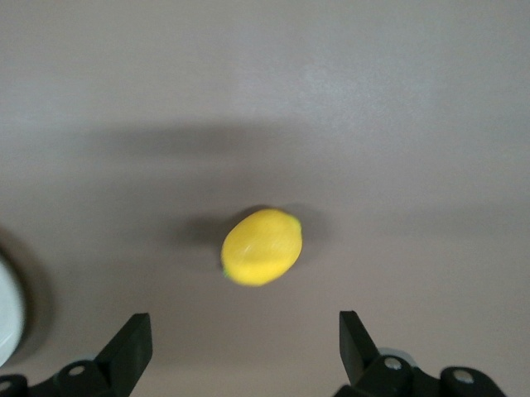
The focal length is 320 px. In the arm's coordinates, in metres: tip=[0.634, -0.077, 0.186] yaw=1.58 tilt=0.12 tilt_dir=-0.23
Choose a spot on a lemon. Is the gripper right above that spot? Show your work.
Lemon: at (262, 247)
Spot straight below the gripper: (257, 232)
Error right in the picture: about 0.004 m
Error up in the picture: about -0.012 m
Picture right, in the arm's axes = (cos(yaw), sin(yaw)) = (cos(1.58), sin(1.58)) = (-0.009, 1.000)
Picture up, in the arm's axes = (-sin(yaw), cos(yaw)) = (-1.000, -0.009)
Move = error right * picture right + error up * picture up = 0.004 * (-0.009, 1.000) + (-0.012) * (-1.000, -0.009) = (0.012, 0.004) m
Goal = tip + move = (0.634, -0.077) + (0.012, 0.004) = (0.646, -0.073) m
Length of the move = sqrt(0.012^2 + 0.004^2) = 0.013 m
Lined up (within 0.02 m)? 0.013 < 0.02, so yes
